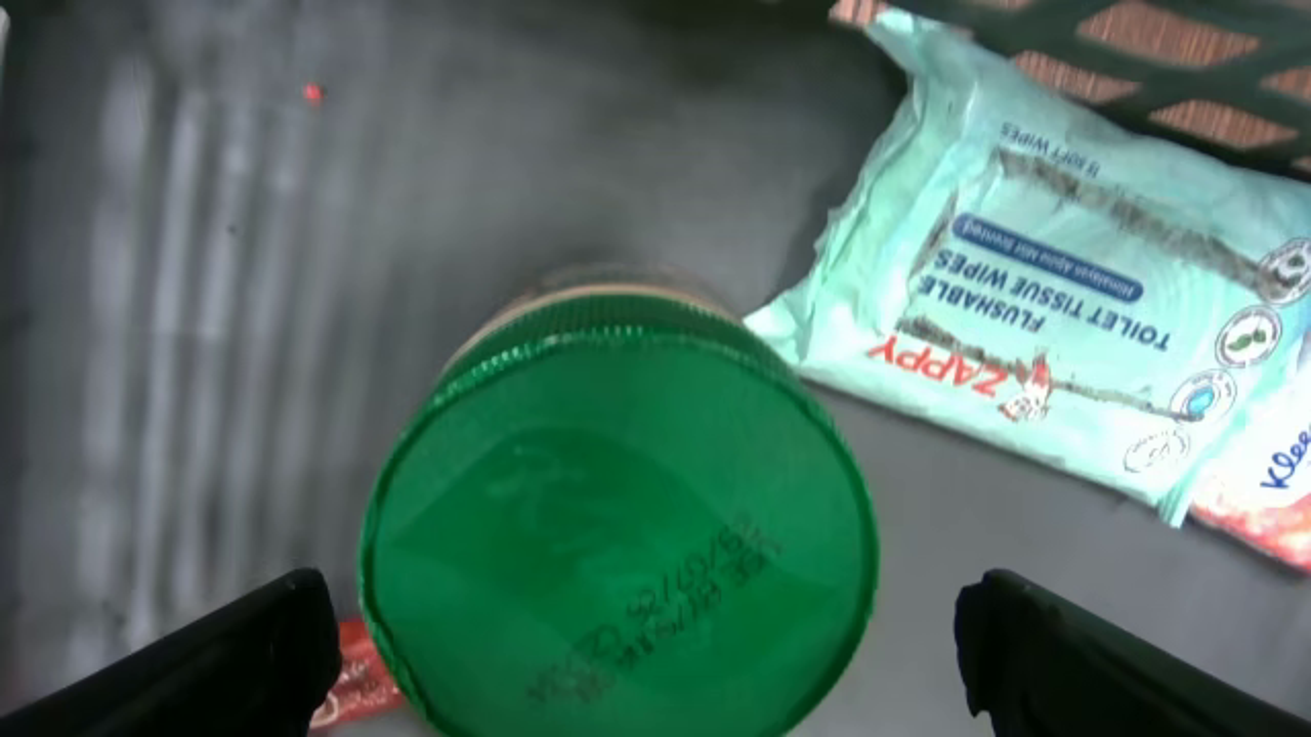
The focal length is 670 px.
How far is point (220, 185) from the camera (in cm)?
14.5
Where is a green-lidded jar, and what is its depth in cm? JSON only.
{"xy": [621, 541], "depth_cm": 7.6}
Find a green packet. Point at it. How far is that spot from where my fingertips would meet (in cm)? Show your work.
Where the fingertips would meet: pixel (651, 605), depth ≈ 9.5 cm
Green packet: pixel (1049, 295), depth ≈ 13.5 cm
Ahead = object depth - fingertip depth = 13.5 - 9.5 = 4.0 cm
Right of the fingertips ≈ 8.1 cm
Down from the fingertips ≈ -4.9 cm
Total distance = √(ahead² + right² + down²) = √(4.0² + 8.1² + (-4.9)²) = 10.3 cm
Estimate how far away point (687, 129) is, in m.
0.148
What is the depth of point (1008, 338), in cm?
13.8
